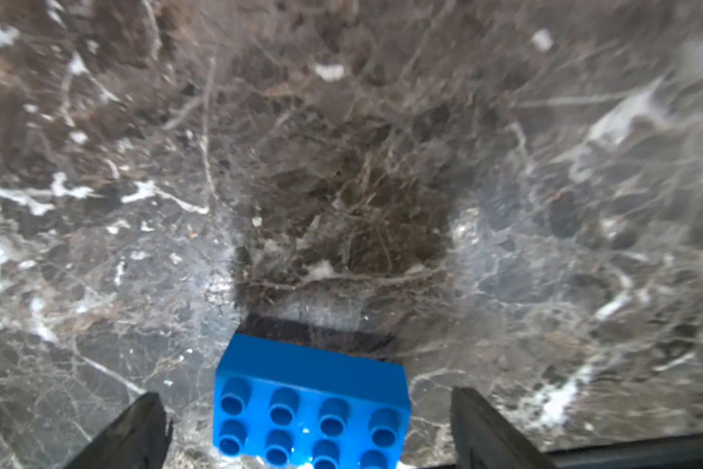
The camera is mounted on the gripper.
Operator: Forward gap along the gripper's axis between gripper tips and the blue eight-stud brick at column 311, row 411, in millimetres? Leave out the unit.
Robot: 8
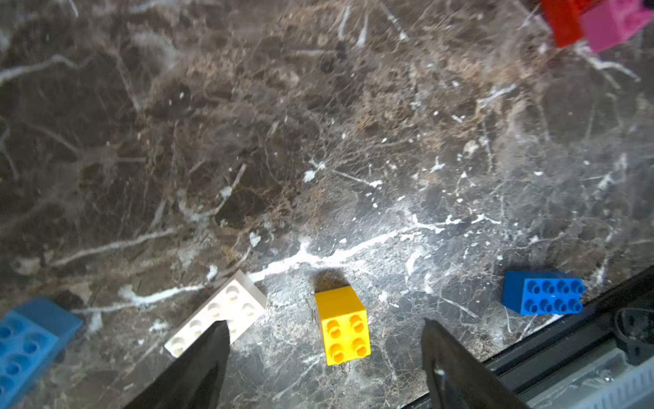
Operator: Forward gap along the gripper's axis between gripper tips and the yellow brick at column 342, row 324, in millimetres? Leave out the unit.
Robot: 43
